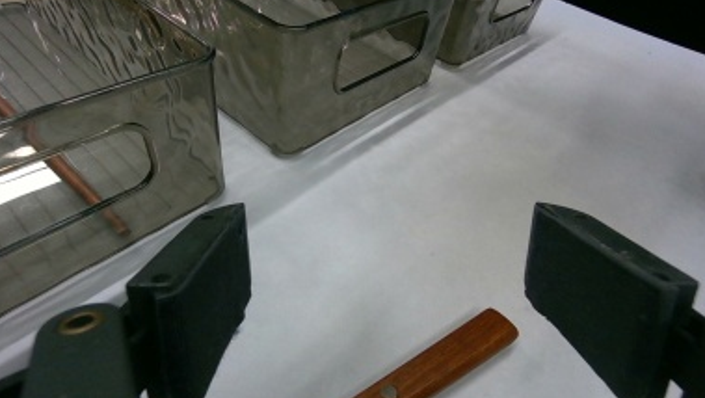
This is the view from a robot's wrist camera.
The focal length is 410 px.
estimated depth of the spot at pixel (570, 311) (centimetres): 8.3
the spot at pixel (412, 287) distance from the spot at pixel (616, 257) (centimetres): 11.8
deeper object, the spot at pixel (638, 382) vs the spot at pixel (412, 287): spot at pixel (412, 287)
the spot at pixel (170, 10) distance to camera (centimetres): 23.1
